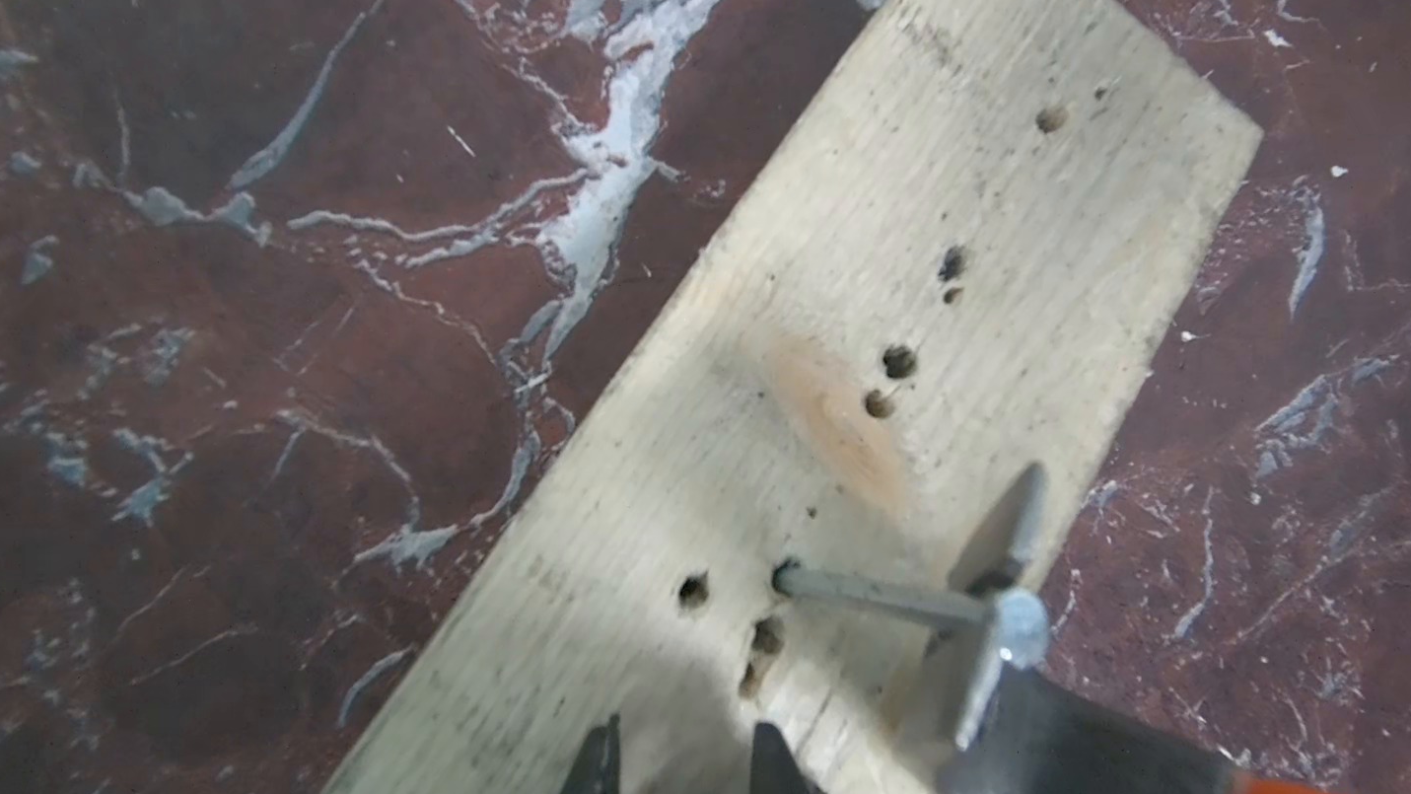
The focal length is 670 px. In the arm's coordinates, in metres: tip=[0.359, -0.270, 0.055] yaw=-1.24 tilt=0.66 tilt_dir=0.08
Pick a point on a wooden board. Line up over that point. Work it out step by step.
Wooden board: pixel (914, 219)
Going straight down, the gripper lands at: (675, 736)
Gap right in the image ≈ 0.046 m
Gap up in the image ≈ 0.081 m
Image right, in the arm's axes = (cos(yaw), sin(yaw)) = (cos(-1.24), sin(-1.24)) = (0.325, -0.946)
Image up, in the arm's axes = (-sin(yaw), cos(yaw)) = (0.946, 0.325)
Move = gap right × image right + gap up × image up = 0.046 × (0.325, -0.946) + 0.081 × (0.946, 0.325) = (0.092, -0.017) m
Goal = tip + move = (0.359, -0.270) + (0.092, -0.017) = (0.451, -0.287) m
Distance to move = √(0.092² + (-0.017)²) = 0.094 m
Already lined up (within 0.02 m)? 0.094 ≥ 0.02, so no
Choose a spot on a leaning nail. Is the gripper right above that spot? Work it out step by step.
Leaning nail: pixel (876, 598)
Going straight down, the gripper lands at: (675, 736)
Gap right in the image ≈ 0.028 m
Gap up in the image ≈ 0.020 m
Image right, in the arm's axes = (cos(yaw), sin(yaw)) = (cos(-1.24), sin(-1.24)) = (0.325, -0.946)
Image up, in the arm's axes = (-sin(yaw), cos(yaw)) = (0.946, 0.325)
Move = gap right × image right + gap up × image up = 0.028 × (0.325, -0.946) + 0.020 × (0.946, 0.325) = (0.028, -0.020) m
Goal = tip + move = (0.359, -0.270) + (0.028, -0.020) = (0.387, -0.290) m
Distance to move = √(0.028² + (-0.020)²) = 0.034 m
Lined up (within 0.02 m)? 0.034 ≥ 0.02, so no
